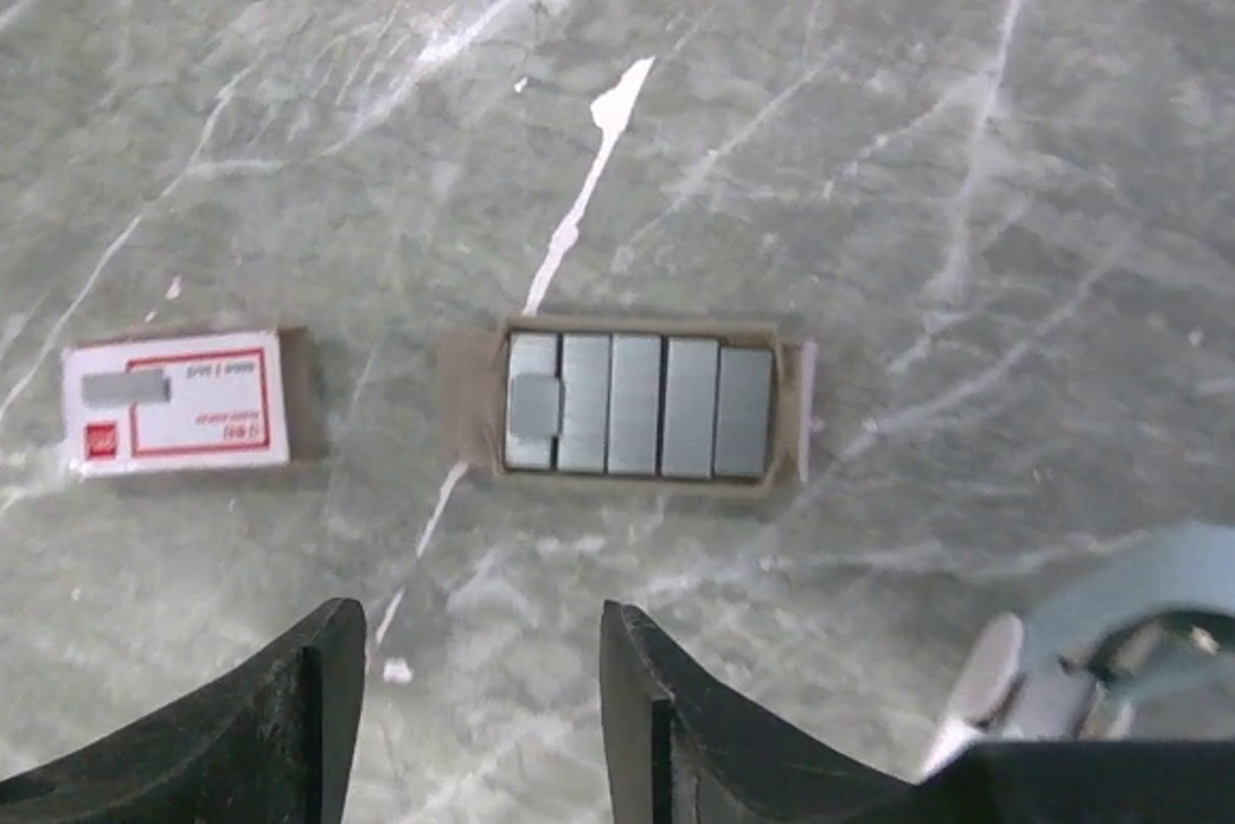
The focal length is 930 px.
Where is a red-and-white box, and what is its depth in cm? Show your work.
Pixel: (175, 400)
Edge pixels: (172, 337), (180, 467)
Size in pixels = √((180 − 172)² + (467 − 337)²) = 130 px
True size ≈ 3.6 cm
Depth = focal length × true size / size in pixels = 930 × 3.6 / 130 = 25.8 cm
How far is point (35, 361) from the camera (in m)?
0.282
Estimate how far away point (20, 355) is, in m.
0.283
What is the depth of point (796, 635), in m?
0.238
